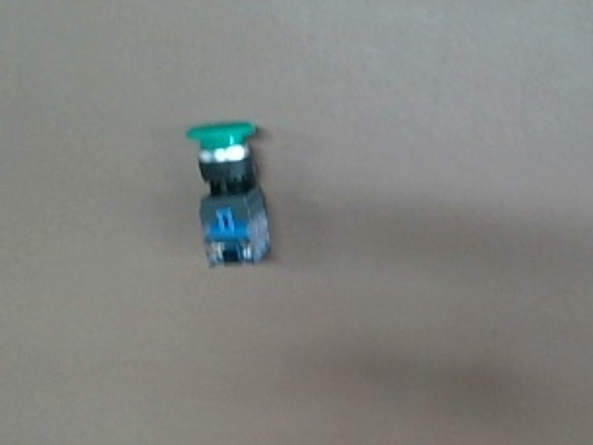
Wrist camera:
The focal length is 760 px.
Q: Please tell me the depth of point [203, 428] as seen from the camera. In cm, please.
A: Around 49.6 cm
Q: Looking at this photo, what's the depth of point [570, 231], in cm?
A: Around 42.9 cm
Q: Point [307, 358] is how far from the camera, in cm?
A: Around 47.5 cm
Q: What's the depth to point [375, 112], in cm?
A: Around 44.4 cm
